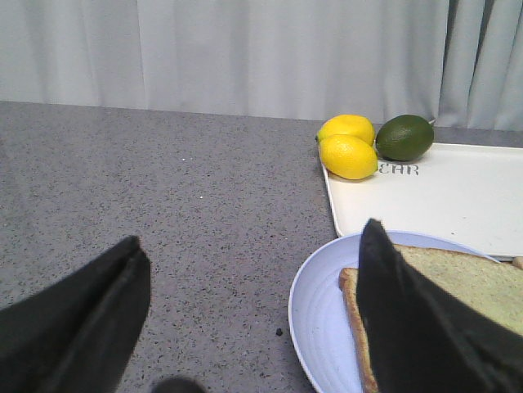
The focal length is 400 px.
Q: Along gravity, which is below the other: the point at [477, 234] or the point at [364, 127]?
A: the point at [477, 234]
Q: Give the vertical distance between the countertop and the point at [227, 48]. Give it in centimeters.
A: 11.5 centimeters
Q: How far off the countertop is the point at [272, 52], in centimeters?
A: 11.2 centimeters
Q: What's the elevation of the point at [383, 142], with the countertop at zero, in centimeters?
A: 3.7 centimeters
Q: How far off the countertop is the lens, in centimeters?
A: 27.6 centimeters
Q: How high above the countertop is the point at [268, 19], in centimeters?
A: 16.1 centimeters
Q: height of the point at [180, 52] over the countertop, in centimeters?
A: 10.5 centimeters
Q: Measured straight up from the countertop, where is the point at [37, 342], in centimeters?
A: 21.9 centimeters
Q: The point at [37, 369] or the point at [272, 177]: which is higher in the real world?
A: the point at [37, 369]
